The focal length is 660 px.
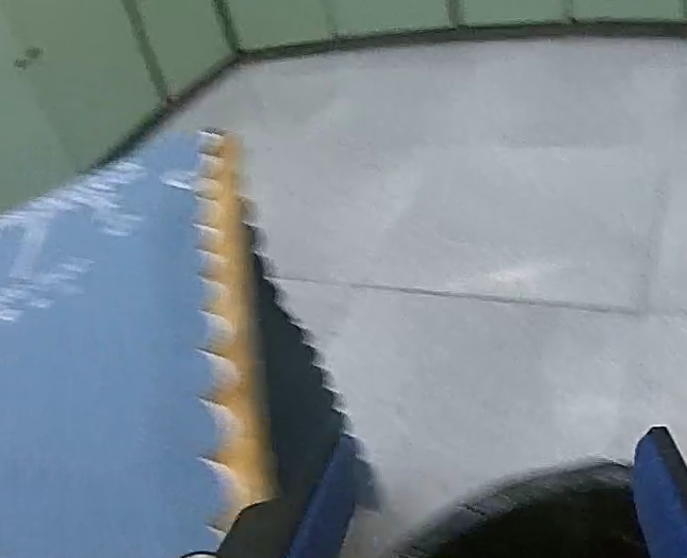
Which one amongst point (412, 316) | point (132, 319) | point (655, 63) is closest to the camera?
point (132, 319)

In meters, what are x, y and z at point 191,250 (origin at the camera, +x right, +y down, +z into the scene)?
(-0.101, -0.018, 0.425)

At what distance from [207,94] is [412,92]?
91.1cm

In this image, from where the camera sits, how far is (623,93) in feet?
4.82

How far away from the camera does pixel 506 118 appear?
60.01 inches

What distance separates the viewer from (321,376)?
0.79 metres

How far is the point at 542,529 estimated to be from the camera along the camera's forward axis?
43.2cm

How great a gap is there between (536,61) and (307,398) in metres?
1.37

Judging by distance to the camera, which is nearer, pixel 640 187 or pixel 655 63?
pixel 640 187

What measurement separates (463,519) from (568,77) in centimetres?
147.0

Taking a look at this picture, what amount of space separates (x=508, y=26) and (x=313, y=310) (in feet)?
4.09

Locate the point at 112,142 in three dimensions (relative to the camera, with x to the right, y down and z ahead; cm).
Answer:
(-76.5, -42.9, 200.3)

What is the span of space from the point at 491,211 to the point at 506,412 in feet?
1.62

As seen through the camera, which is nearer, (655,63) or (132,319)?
(132,319)

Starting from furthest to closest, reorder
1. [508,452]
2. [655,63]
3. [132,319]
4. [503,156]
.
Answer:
[655,63]
[503,156]
[508,452]
[132,319]

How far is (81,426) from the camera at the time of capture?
1.043 ft

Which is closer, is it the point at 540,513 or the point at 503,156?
the point at 540,513

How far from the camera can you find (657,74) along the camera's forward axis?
4.962 ft

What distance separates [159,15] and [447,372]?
1763mm

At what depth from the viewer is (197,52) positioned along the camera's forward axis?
230.1cm

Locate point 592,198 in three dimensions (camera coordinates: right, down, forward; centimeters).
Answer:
(47.0, -15.5, 117.4)

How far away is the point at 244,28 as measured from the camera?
2385mm

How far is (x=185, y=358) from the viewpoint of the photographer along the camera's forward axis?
33.9cm
